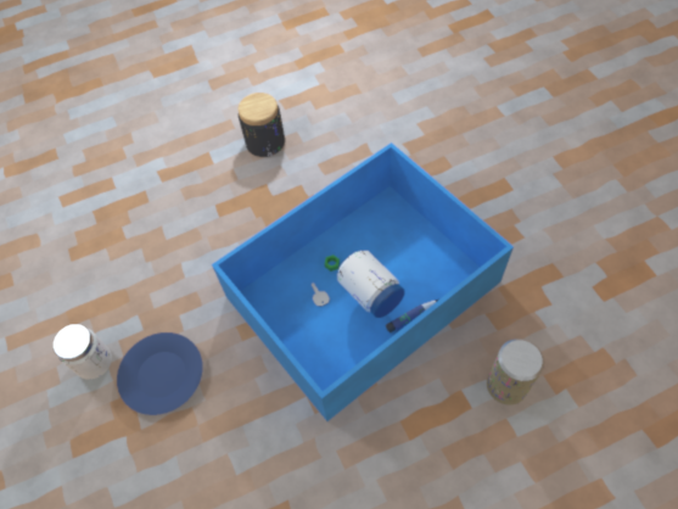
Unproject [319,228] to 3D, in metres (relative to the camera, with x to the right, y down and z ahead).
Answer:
(-0.037, -0.049, 1.166)

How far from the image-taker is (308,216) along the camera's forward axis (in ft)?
3.64

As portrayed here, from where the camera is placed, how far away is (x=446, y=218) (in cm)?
112.6

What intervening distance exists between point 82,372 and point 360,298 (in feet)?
1.59

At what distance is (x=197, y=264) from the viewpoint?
3.831ft

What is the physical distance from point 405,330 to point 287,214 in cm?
29.4

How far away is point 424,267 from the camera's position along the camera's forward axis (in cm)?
113.6

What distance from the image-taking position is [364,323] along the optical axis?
1.08 metres

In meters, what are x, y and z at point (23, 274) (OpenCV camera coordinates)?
(-0.611, 0.039, 1.176)

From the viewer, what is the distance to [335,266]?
1.13 m

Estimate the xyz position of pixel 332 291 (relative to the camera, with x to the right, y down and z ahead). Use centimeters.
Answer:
(-1.1, 6.8, 111.9)

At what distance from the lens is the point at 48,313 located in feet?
3.70

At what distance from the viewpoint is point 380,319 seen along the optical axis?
108.6 centimetres

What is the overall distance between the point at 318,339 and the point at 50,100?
34.79 inches

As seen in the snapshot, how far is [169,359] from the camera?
1.06m

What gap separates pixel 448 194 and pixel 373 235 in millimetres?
176
